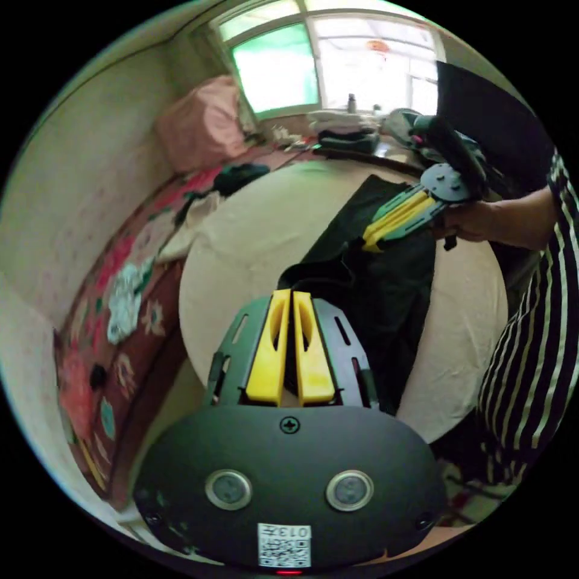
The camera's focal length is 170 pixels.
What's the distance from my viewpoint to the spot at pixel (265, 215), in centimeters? 51.2 cm or so.
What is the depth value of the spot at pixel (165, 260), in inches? Depth: 23.1 in.
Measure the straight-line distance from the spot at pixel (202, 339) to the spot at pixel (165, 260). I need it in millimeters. About 472 mm, straight-line.
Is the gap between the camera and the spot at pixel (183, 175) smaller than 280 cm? Yes.
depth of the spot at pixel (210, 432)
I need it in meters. Maybe 0.040 m.
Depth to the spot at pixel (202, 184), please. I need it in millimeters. 982 mm, roughly.
